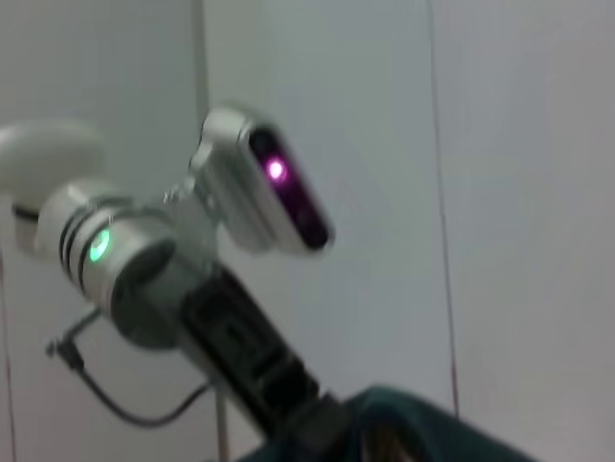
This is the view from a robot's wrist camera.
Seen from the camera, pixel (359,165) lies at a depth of 87 centimeters.
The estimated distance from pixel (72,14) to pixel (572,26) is 114 centimeters.
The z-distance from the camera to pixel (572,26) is 57 centimeters.
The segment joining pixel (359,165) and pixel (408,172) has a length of 10 centimeters.
